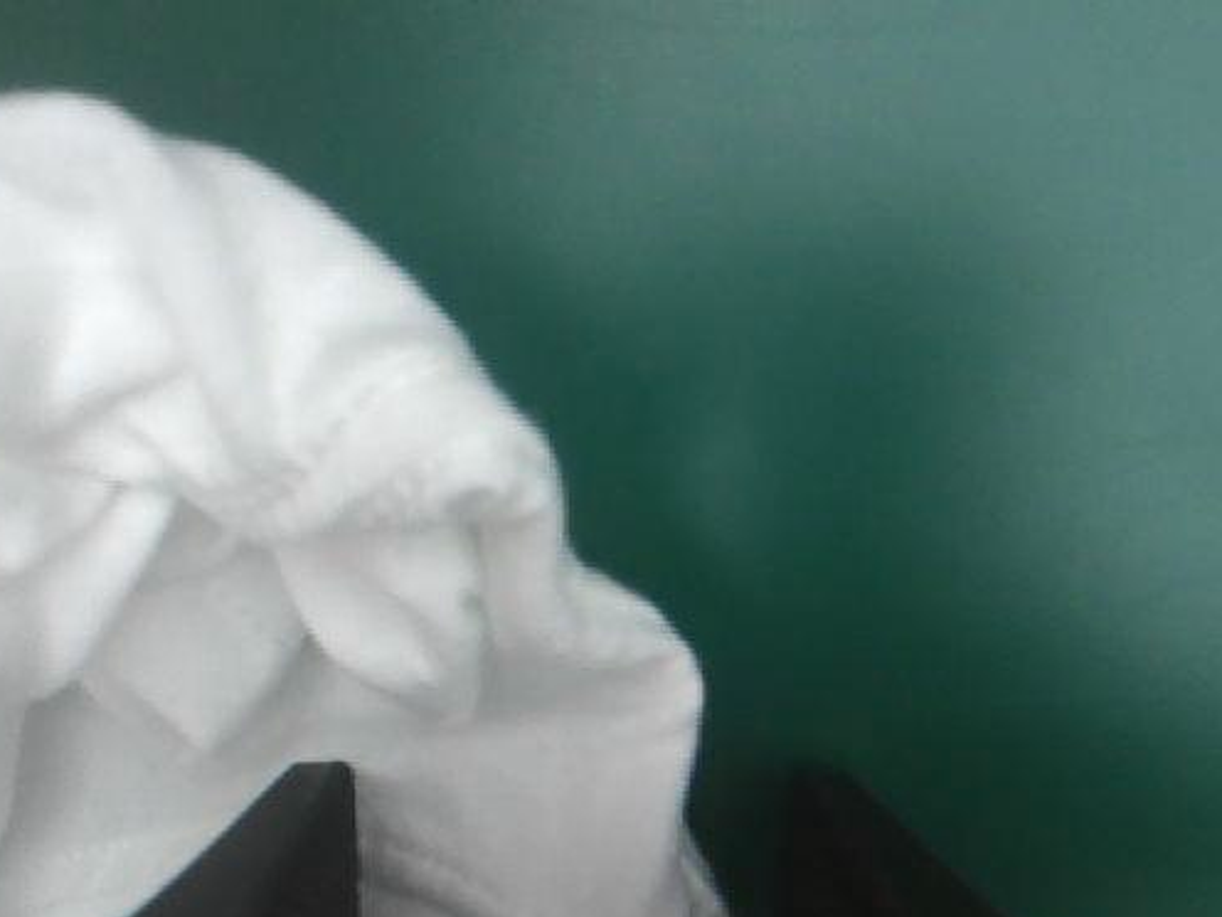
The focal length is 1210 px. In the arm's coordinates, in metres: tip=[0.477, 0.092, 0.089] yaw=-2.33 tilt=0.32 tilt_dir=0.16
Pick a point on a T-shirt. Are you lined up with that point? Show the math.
T-shirt: at (511, 817)
Spot straight below the gripper: (567, 854)
Error right in the image: about -0.005 m
Error up in the image: about 0.005 m
Image right, in the arm's axes = (cos(yaw), sin(yaw)) = (cos(-2.33), sin(-2.33)) = (-0.688, -0.725)
Image up, in the arm's axes = (-sin(yaw), cos(yaw)) = (0.725, -0.688)
Move = error right * image right + error up * image up = -0.005 * (-0.688, -0.725) + 0.005 * (0.725, -0.688) = (0.007, 0.000) m
Target = tip + move = (0.477, 0.092) + (0.007, 0.000) = (0.484, 0.092) m
Distance to move = sqrt(0.007^2 + 0.000^2) = 0.007 m
Lined up (within 0.02 m)? 0.007 < 0.02, so yes
